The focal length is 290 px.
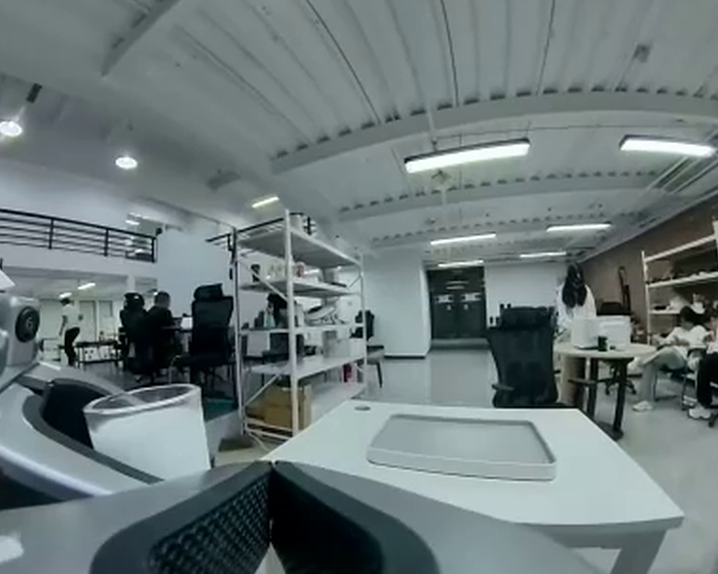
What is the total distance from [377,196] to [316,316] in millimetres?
2008

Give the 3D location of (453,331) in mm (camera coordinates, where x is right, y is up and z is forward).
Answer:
(1858, -833, 5694)

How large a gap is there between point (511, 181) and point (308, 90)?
9.335 feet

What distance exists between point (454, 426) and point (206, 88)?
7.661ft

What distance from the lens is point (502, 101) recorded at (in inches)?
81.54

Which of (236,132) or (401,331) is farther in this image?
(401,331)

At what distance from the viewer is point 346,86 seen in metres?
1.939

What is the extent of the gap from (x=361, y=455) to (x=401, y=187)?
11.903 ft

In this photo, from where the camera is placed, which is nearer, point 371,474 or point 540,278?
point 371,474

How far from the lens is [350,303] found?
17.061ft

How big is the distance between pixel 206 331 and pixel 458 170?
320.1cm

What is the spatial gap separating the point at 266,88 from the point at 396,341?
4.554 meters

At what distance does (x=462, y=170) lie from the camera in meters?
3.345

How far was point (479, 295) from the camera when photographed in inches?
222.32

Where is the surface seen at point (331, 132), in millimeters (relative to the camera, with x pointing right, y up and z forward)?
(-190, 1366, 2450)

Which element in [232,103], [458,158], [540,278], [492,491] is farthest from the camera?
[540,278]

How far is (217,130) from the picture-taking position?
6.630 ft

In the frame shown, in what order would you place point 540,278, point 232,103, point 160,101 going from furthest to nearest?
point 540,278
point 232,103
point 160,101

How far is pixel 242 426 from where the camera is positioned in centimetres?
194.8

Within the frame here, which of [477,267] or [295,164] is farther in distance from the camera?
[477,267]

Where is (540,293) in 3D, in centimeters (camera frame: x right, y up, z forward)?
(347.0, -4.0, 537.4)

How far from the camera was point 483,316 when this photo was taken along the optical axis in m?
5.569

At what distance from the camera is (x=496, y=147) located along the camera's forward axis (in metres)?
2.241
